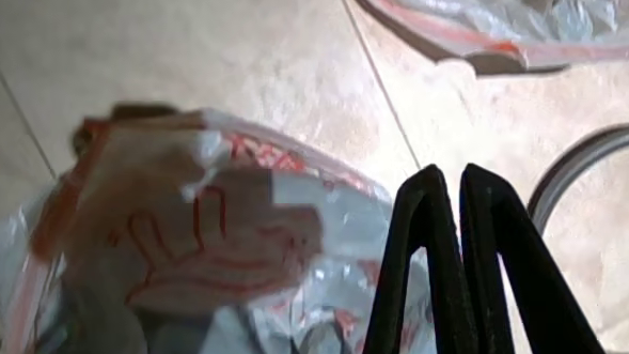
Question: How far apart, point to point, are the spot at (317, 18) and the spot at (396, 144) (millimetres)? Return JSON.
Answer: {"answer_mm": 141}

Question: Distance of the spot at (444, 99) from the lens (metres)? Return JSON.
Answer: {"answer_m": 0.680}

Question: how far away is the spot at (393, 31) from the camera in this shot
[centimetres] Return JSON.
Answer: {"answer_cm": 67.7}

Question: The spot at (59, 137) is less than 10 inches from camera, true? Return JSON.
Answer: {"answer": false}

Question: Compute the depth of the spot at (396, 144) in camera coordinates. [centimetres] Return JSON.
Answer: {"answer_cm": 67.8}

